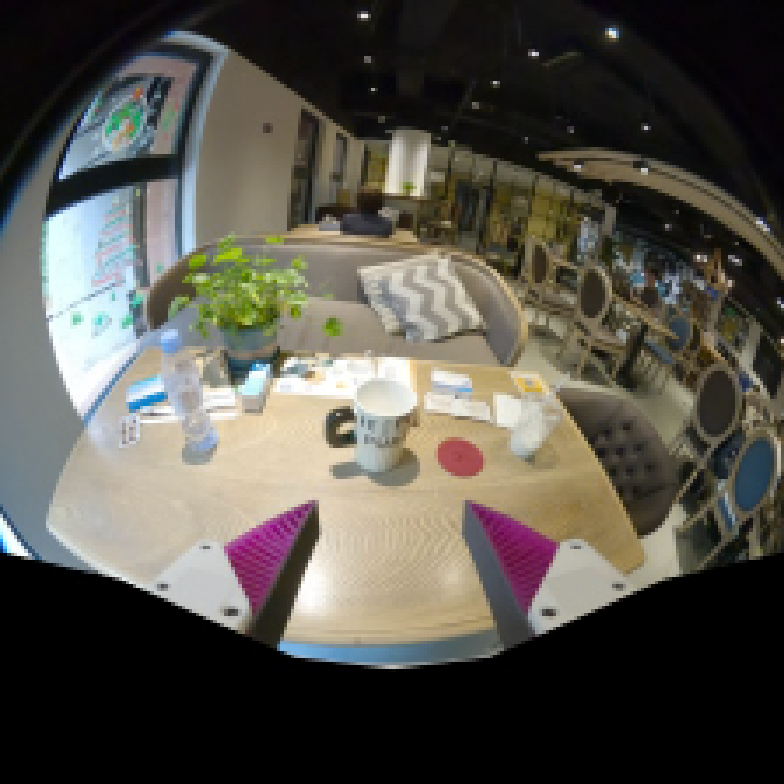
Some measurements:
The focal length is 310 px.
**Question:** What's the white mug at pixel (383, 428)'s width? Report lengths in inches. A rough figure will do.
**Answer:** Somewhere near 5 in.

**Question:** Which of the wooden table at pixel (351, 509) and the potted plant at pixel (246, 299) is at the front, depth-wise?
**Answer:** Going with the wooden table.

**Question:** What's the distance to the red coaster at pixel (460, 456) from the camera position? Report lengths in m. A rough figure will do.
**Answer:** I'd say 0.54 m.

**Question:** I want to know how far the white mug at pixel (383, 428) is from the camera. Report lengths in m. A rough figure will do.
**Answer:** I'd estimate 0.41 m.

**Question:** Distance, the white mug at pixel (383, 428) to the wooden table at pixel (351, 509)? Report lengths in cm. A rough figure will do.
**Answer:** Roughly 13 cm.

